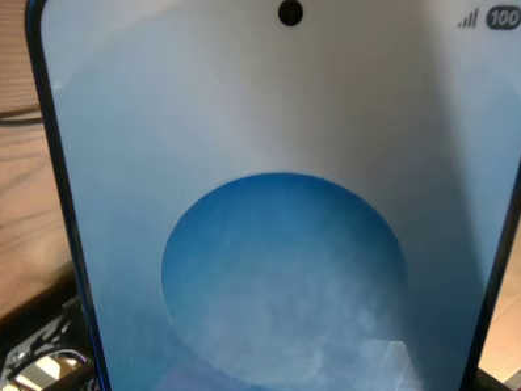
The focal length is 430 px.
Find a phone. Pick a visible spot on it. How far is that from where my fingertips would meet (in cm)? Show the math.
Where the fingertips would meet: pixel (281, 387), depth ~ 9.5 cm
Phone: pixel (295, 138), depth ~ 6.9 cm
Forward = object depth - fingertip depth = 6.9 - 9.5 = -2.6 cm
Right of the fingertips ~ 0.3 cm
Down from the fingertips ~ -5.0 cm
Total distance = sqrt(forward**2 + right**2 + down**2) = sqrt((-2.6)**2 + 0.3**2 + (-5.0)**2) = 5.6 cm
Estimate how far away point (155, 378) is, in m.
0.090
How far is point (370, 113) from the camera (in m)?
0.067
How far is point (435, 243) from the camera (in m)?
0.075
